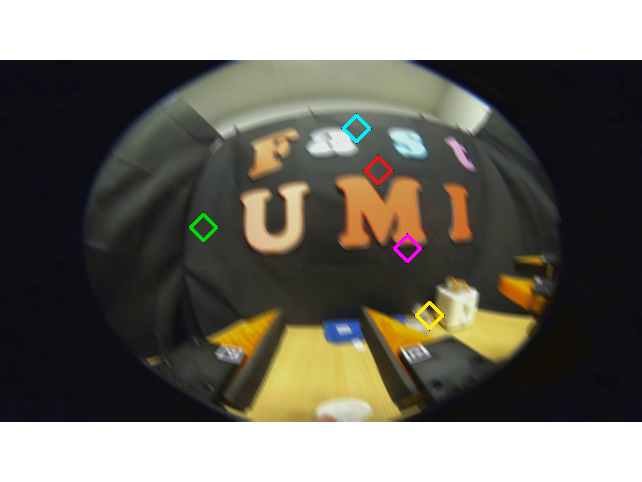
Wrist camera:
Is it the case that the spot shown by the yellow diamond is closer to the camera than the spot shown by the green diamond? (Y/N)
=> Y
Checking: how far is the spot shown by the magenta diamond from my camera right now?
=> Approximately 555 millimeters
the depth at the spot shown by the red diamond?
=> Approximately 574 millimeters
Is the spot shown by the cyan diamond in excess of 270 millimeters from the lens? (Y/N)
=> Y
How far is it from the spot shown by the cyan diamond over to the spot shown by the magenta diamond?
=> Approximately 700 millimeters
